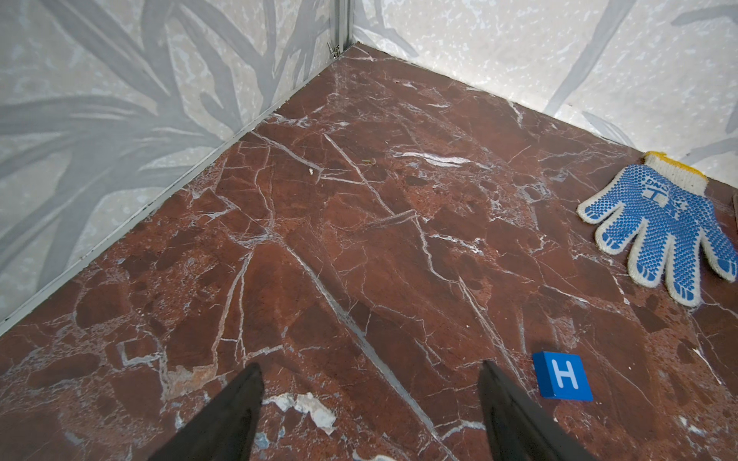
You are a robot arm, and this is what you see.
In the gripper's forward direction, the gap from the tips to the blue dotted glove at (x=654, y=202) measures twenty-three centimetres.
The side offset from the fingertips to the blue dotted glove at (x=654, y=202) works out to thirty-five centimetres right.
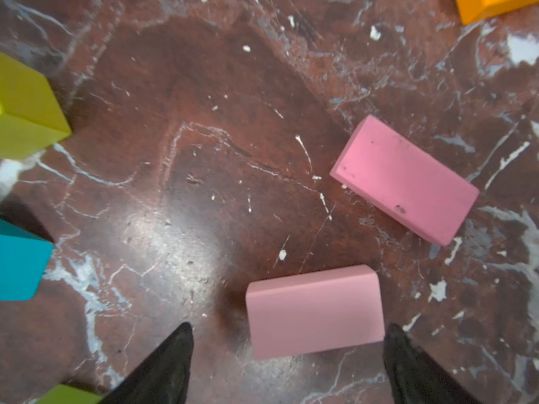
In the gripper's forward direction, the gap from the tips to the pink block at (x=315, y=312) measures one centimetre.
The side offset from the fingertips to the orange block at (x=481, y=13) works out to nine centimetres right.
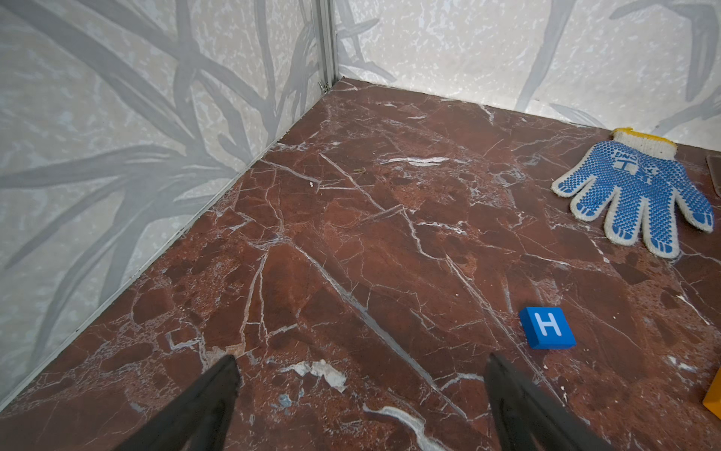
In the gripper's forward direction, the gap from the tips to the blue cube at (x=544, y=323) measures nine centimetres.
The side offset from the fingertips to the blue cube at (x=544, y=323) works out to sixteen centimetres right.
